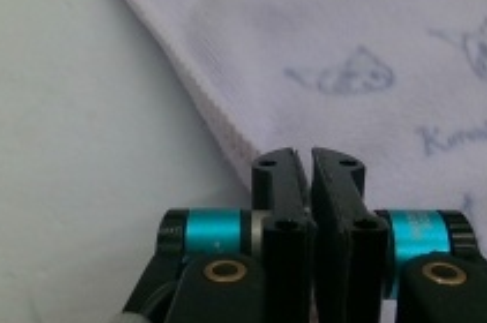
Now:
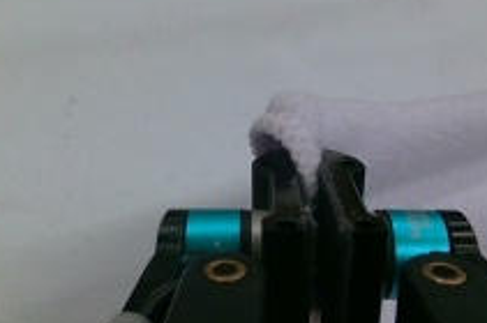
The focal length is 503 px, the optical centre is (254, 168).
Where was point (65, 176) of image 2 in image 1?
[68, 49]
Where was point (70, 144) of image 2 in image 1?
[76, 15]
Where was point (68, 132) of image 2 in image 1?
[74, 3]
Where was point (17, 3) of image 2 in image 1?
out of view
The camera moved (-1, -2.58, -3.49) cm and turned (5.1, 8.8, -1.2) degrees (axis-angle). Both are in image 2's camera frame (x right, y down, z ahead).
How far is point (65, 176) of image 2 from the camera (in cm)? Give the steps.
In image 1: (68, 49)
Lens distortion: small
Without the rotation = (68, 49) rotated by (-5.1, -8.8, 1.2) degrees = (-19, 84)
Shift in y = 84 - 176 = -92 px
Pixels from centre = 84 - 168 = -84 px
Depth = (focal length * move down - pixels from centre * move ahead) / shift = (503 * (-2.58) - (-84) * (-3.49)) / (-92) = (-1297.74 - 293.16) / (-92) = -1590.9 / (-92) = 17.3 cm
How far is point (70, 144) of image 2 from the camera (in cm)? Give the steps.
In image 1: (76, 15)
Lens distortion: small
Without the rotation = (76, 15) rotated by (-5.1, -8.8, 1.2) degrees = (-8, 49)
Shift in y = 49 - 144 = -95 px
Pixels from centre = 49 - 168 = -119 px
Depth = (focal length * move down - pixels from centre * move ahead) / shift = (503 * (-2.58) - (-119) * (-3.49)) / (-95) = (-1297.74 - 415.31) / (-95) = -1713.05 / (-95) = 18.0 cm
